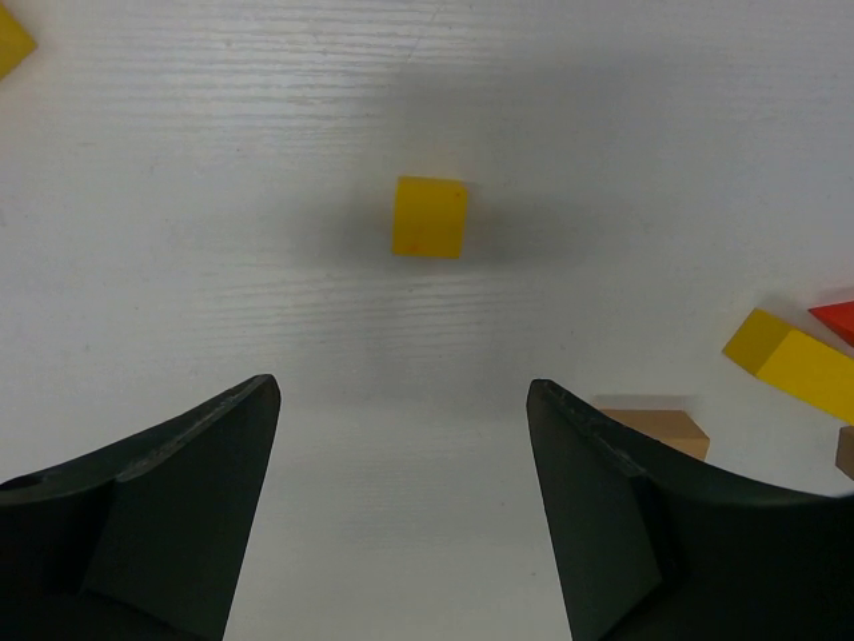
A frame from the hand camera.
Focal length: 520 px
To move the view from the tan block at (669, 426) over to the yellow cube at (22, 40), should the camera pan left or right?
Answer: left
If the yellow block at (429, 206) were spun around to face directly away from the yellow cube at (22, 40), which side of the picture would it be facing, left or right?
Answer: right
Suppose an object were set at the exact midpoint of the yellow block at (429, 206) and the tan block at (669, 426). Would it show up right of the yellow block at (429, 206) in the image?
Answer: yes
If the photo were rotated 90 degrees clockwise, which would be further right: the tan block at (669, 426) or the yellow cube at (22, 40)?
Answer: the yellow cube
